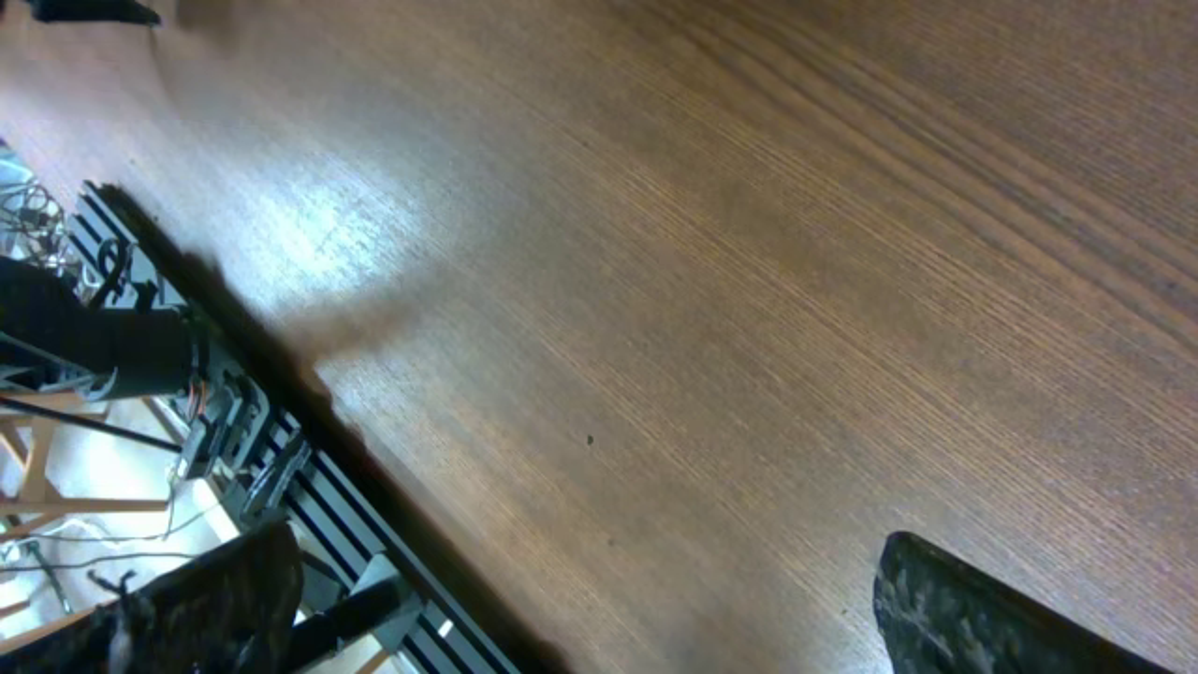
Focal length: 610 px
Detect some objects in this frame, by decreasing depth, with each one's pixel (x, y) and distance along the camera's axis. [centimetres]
1. wooden chair: [36, 495], 156.9 cm
2. black metal rail: [343, 500], 39.6 cm

